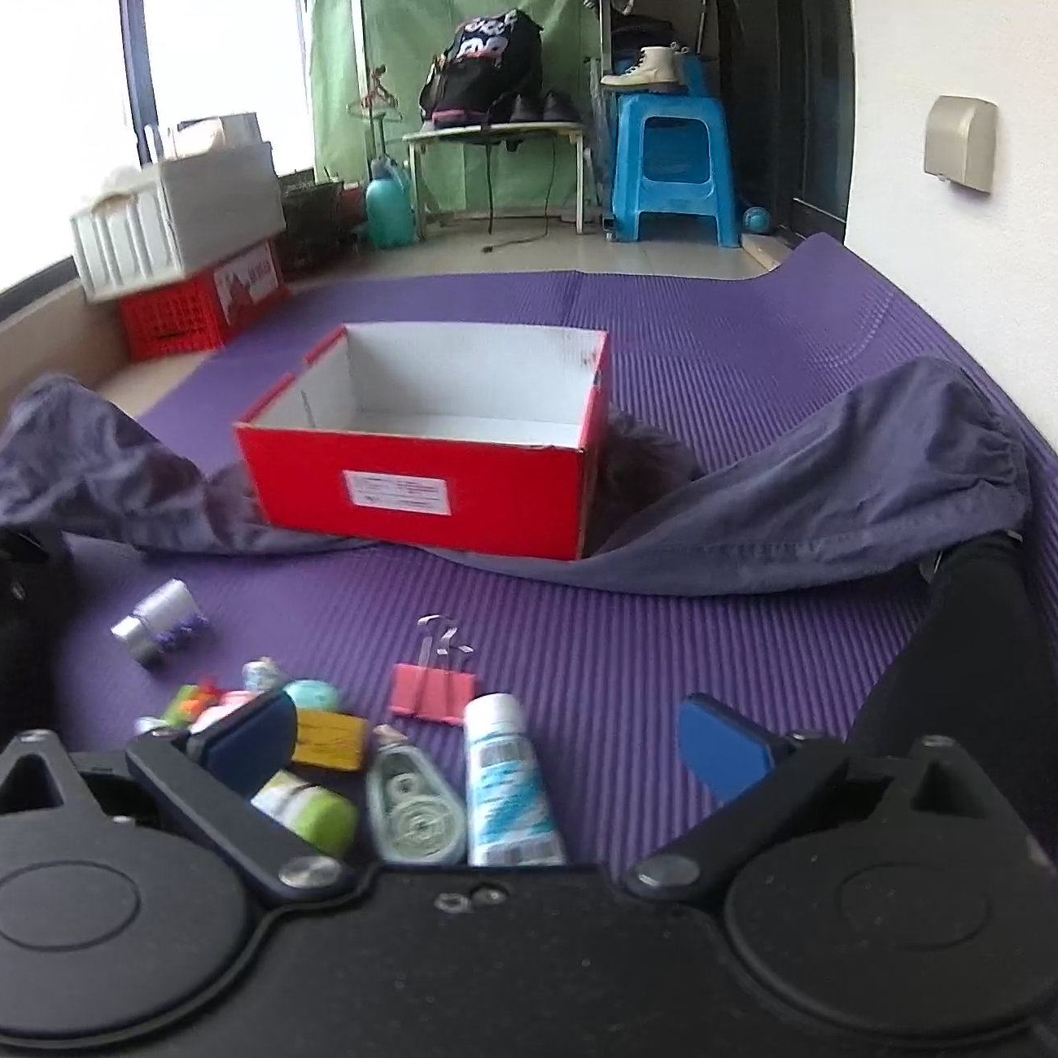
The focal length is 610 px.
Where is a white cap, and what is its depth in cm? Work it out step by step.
Pixel: (493, 714)
Endpoints: (463, 719), (522, 711)
Size in the image = sqrt((522 - 463)^2 + (719 - 711)^2) = 60 px
Real size: about 3.5 cm
Distance from the camera = focal length * real size / size in the image = 610 * 3.5 / 60 = 35.6 cm
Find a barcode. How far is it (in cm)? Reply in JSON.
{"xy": [538, 850], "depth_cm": 28.7}
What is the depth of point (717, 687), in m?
0.375
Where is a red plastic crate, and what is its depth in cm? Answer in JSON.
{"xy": [194, 313], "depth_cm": 98.9}
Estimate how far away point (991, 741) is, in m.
0.231
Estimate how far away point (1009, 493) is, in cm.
34.1
